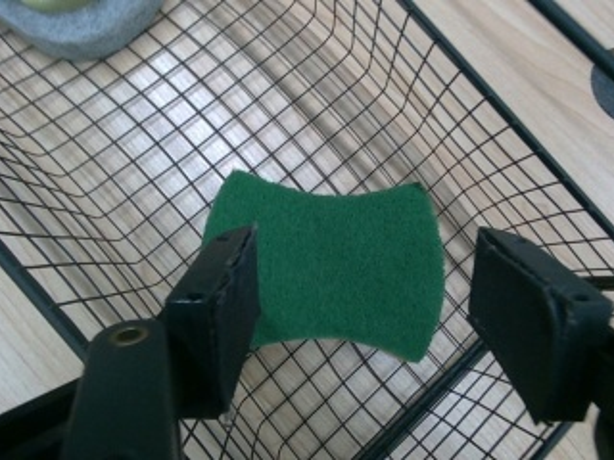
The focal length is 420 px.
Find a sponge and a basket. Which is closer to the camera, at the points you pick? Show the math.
Sponge: at (352, 248), depth ≈ 17.1 cm
Basket: at (319, 94), depth ≈ 21.0 cm
Compare the depths: 17.1 < 21.0
Answer: sponge
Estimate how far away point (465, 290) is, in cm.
20.3
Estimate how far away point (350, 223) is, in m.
0.17
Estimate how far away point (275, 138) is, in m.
0.20
